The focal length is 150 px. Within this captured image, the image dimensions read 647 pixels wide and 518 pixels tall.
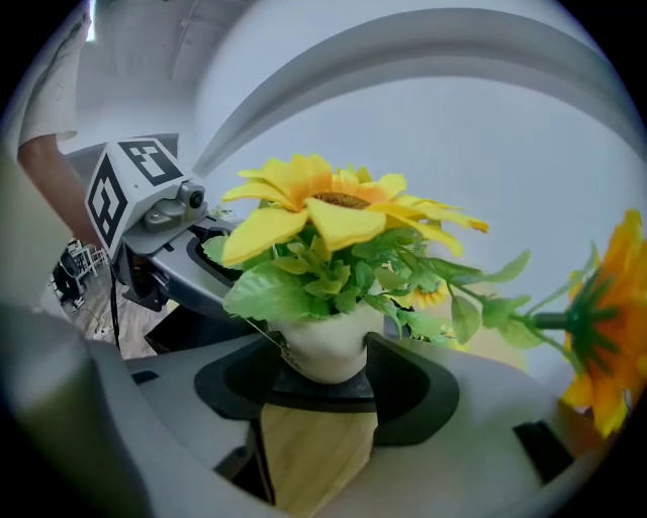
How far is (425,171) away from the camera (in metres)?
0.38

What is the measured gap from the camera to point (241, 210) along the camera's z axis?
3.972ft

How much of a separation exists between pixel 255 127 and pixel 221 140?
503 millimetres

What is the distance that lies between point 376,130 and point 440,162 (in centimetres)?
23.6

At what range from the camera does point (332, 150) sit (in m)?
0.55

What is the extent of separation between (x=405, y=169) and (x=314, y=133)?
1.383ft

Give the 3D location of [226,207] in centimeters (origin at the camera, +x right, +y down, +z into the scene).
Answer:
(-101.6, -50.6, 140.5)

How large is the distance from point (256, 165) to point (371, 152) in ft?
2.58

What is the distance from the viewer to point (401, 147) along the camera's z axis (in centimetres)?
39.7

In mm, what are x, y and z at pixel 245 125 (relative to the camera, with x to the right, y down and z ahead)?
(-569, -939, 828)

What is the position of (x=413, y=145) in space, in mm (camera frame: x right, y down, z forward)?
(279, -345, 372)

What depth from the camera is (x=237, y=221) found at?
1.18 metres

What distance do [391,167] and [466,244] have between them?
0.34 m

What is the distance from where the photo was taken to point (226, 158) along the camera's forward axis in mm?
1126

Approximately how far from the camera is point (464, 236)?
1.213 feet

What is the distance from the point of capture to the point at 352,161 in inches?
20.27

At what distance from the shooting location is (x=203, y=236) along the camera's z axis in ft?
0.48
